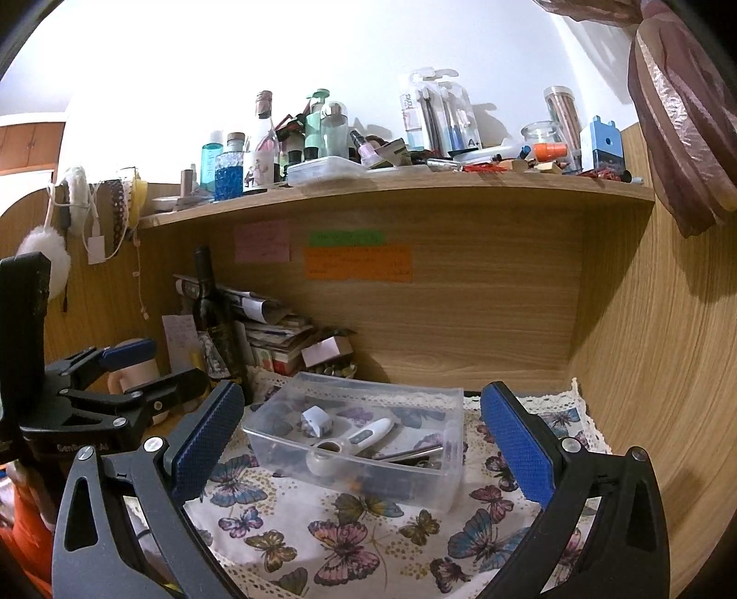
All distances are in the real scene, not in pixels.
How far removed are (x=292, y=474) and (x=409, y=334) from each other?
32.0 cm

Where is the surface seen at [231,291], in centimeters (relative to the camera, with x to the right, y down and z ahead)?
(-22.5, -2.3, 45.7)

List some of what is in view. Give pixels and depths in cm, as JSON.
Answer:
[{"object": "box", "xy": [364, 437], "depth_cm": 36.0}]

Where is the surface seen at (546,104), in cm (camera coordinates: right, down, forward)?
(34.1, -37.0, 34.1)

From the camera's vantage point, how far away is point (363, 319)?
540mm

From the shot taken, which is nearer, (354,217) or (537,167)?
(537,167)

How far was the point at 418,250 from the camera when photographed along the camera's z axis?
1.565ft

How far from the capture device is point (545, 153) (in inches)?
8.95

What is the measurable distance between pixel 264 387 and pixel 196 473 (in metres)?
0.462

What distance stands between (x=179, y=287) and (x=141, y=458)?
0.537 m

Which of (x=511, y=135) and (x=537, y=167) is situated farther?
(x=511, y=135)

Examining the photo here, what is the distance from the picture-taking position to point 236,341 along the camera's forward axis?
1.518 feet

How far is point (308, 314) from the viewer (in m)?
0.575

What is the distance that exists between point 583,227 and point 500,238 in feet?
0.530

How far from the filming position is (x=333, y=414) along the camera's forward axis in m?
0.445

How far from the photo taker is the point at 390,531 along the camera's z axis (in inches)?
9.01

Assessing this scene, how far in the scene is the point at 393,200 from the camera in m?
0.361
